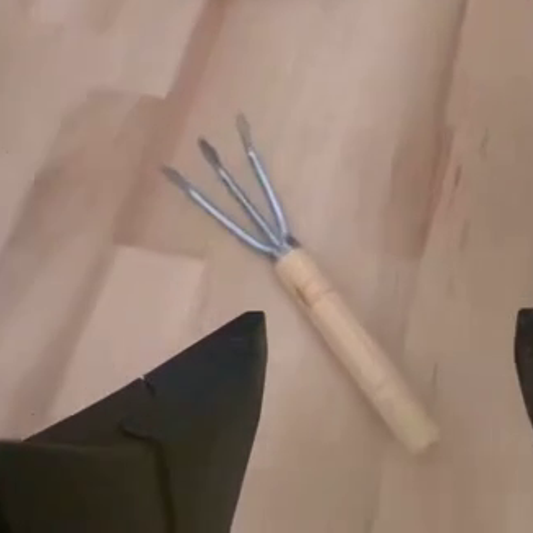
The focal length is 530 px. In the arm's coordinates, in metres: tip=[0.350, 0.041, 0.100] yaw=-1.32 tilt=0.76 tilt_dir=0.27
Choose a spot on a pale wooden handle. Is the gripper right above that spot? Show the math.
Pale wooden handle: pixel (357, 350)
Where the gripper would land: (377, 392)
Error right in the picture ≈ -0.007 m
Error up in the picture ≈ 0.016 m
Picture right, in the arm's axes = (cos(yaw), sin(yaw)) = (cos(-1.32), sin(-1.32)) = (0.248, -0.969)
Picture up, in the arm's axes = (-sin(yaw), cos(yaw)) = (0.969, 0.248)
Move = error right × picture right + error up × picture up = -0.007 × (0.248, -0.969) + 0.016 × (0.969, 0.248) = (0.014, 0.011) m
Target = tip + move = (0.350, 0.041) + (0.014, 0.011) = (0.364, 0.052) m
Length of the move = √(0.014² + 0.011²) = 0.018 m
Lined up (within 0.02 m)? 0.018 < 0.02, so yes
